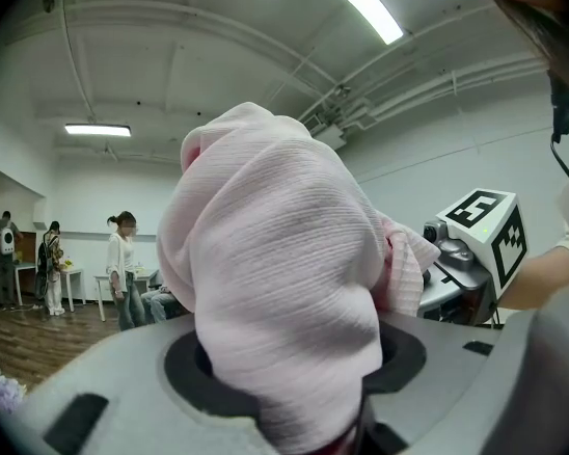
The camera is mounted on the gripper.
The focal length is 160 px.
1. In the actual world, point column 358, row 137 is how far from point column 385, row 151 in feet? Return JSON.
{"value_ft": 2.1}
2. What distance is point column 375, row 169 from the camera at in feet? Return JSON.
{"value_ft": 7.1}
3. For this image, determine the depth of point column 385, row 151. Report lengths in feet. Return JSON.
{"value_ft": 6.6}
